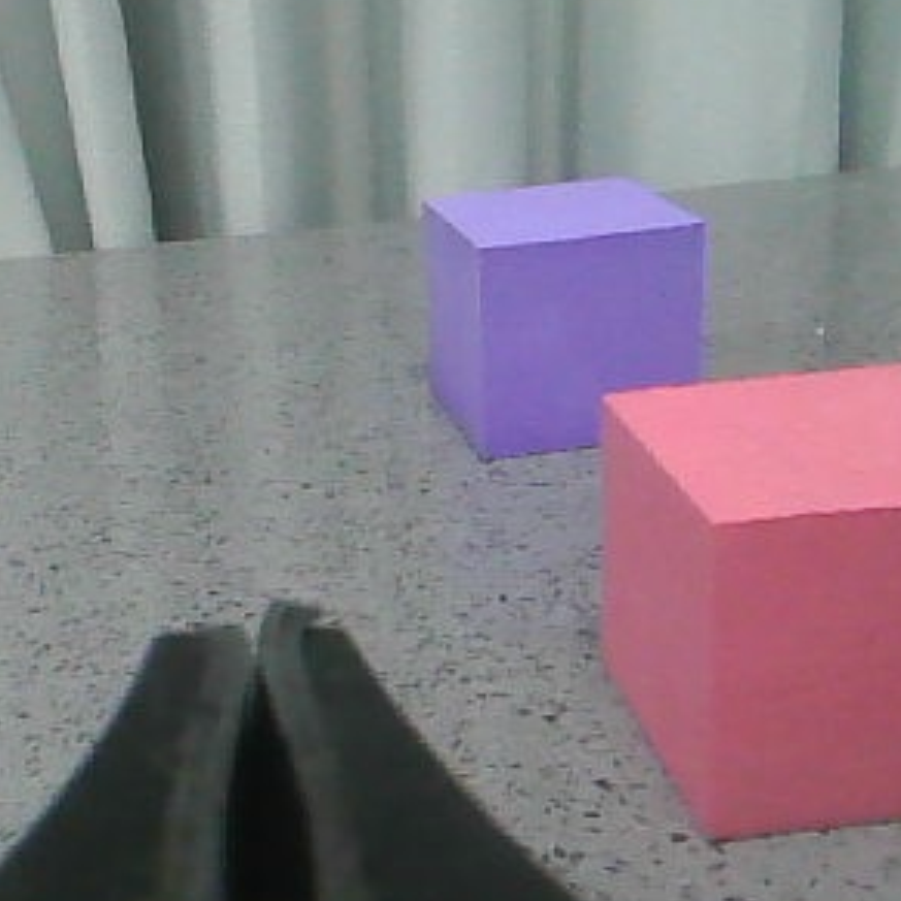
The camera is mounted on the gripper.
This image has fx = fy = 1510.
How far should the jaws open to grab the purple cube at (565, 283)?
0.076 meters.
